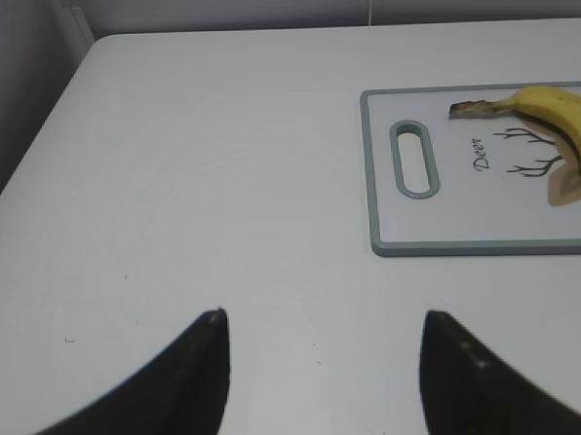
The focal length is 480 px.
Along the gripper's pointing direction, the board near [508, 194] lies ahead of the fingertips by 31.5 cm.
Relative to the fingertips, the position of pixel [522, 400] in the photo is lower.
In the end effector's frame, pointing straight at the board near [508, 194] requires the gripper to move down.
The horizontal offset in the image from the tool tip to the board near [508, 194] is 17.1 cm to the right.
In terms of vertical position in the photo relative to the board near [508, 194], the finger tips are further down.
